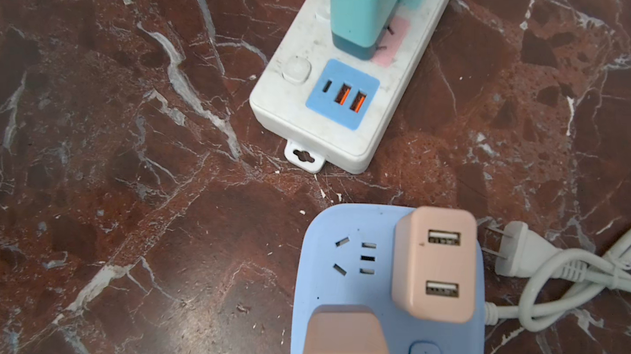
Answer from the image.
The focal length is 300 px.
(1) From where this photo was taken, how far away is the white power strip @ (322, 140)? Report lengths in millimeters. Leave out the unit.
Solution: 172
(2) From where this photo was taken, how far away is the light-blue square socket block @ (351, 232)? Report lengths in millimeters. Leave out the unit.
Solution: 161
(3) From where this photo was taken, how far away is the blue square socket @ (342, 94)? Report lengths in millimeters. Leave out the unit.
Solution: 178
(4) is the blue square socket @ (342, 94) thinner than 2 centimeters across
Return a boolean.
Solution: false
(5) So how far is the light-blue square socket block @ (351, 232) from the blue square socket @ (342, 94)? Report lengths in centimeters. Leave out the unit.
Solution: 7.8
